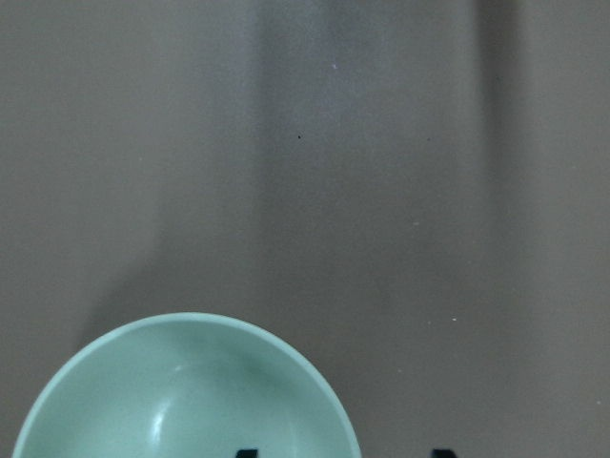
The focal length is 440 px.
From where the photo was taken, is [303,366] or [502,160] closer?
[303,366]

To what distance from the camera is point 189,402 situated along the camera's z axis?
0.708 ft

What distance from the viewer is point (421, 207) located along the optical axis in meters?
0.231

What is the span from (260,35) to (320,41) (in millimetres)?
33

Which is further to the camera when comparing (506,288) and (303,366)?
(506,288)

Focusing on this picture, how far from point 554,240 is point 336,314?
0.119 meters

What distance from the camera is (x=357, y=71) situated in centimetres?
23.9

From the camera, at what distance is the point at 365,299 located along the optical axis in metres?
0.226

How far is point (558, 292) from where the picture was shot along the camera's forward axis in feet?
0.740

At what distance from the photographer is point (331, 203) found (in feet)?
0.759

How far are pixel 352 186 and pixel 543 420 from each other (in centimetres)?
15.1

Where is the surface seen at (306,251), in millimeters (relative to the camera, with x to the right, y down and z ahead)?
(0, 12, 229)

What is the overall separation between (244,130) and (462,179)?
0.119 m

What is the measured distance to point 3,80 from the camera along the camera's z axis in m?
0.239

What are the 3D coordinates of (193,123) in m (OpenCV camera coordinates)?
(-0.060, -0.056, 0.236)

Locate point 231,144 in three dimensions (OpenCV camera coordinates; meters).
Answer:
(-0.040, -0.044, 0.235)

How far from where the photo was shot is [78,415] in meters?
0.185

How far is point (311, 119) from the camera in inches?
9.30

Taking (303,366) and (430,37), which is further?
(430,37)

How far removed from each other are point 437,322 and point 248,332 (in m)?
0.104

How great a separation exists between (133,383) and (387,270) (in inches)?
5.24
